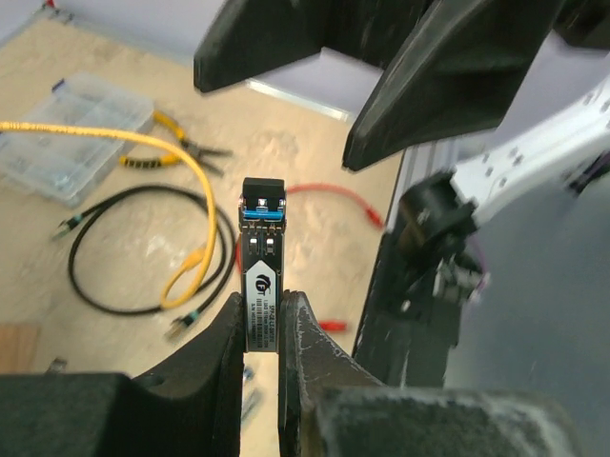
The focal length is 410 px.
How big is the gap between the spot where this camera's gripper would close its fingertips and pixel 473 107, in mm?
100

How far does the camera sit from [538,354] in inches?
21.24

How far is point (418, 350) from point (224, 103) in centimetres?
49.7

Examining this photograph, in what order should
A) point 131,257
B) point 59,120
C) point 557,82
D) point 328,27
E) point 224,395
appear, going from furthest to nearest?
point 557,82 > point 59,120 > point 131,257 > point 328,27 > point 224,395

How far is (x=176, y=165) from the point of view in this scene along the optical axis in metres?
0.60

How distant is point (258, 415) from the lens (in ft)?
1.45

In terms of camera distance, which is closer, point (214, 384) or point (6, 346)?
point (214, 384)

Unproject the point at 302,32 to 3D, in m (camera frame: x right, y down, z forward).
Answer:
(-0.001, -0.078, 0.162)

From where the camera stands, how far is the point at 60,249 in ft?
1.65

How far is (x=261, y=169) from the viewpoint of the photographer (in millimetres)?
631

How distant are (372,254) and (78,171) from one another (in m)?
0.41

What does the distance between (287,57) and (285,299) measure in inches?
3.76

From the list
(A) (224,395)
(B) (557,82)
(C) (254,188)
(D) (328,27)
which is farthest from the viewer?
(B) (557,82)

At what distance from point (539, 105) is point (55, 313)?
750mm

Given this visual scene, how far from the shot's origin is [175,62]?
733mm

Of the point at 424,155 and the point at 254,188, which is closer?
the point at 254,188

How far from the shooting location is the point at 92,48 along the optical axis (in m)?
0.71

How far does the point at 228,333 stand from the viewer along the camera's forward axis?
4.03 inches

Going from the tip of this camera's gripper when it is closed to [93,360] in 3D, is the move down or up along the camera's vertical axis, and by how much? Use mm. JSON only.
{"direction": "down", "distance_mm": 120}

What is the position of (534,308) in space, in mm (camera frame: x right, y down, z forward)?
(320, 113, 578)

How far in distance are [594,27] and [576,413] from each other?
1.546ft

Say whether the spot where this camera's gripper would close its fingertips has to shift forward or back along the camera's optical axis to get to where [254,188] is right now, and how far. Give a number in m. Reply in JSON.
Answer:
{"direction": "back", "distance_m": 0.027}

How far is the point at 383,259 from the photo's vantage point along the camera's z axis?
22.47 inches

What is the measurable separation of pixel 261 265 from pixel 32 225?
51.2 cm

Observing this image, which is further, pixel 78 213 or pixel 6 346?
pixel 78 213

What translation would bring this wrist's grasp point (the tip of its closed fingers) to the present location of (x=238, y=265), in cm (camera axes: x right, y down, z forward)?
(-7.4, 2.2, 38.2)

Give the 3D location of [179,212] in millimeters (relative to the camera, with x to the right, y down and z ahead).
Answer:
(-174, -22, 562)
